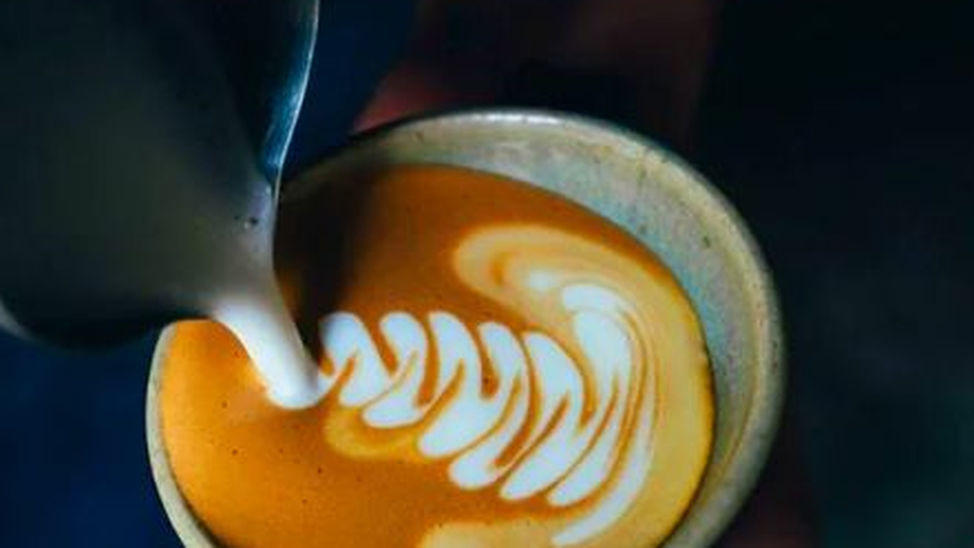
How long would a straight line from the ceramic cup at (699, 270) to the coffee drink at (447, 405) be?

About 4.6 centimetres.

